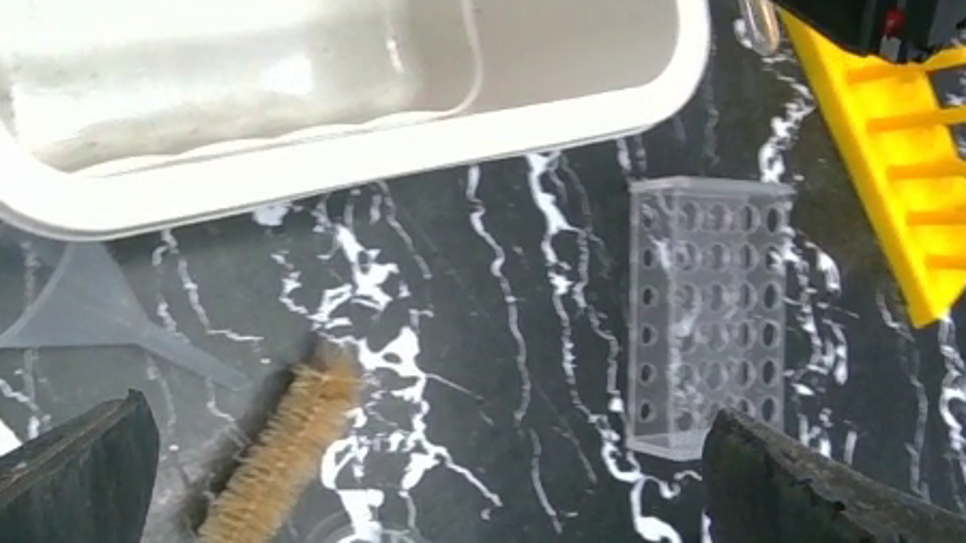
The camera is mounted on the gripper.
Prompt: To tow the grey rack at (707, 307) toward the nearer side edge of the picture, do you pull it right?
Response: yes

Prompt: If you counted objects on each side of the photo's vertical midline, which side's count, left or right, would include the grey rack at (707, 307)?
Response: right

